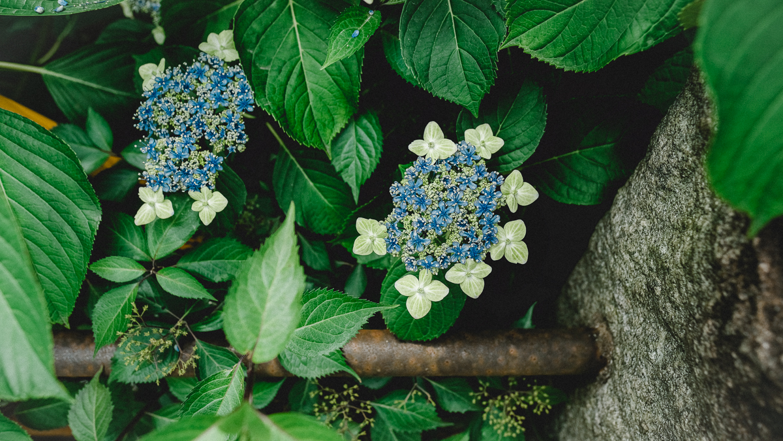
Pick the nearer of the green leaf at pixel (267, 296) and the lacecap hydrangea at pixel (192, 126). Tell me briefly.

Looks like the green leaf.

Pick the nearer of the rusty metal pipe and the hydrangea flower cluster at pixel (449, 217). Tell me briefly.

Looks like the hydrangea flower cluster.

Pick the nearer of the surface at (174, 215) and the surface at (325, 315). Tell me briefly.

Looks like the surface at (325, 315).

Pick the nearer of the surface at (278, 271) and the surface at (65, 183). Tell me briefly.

Looks like the surface at (278, 271).

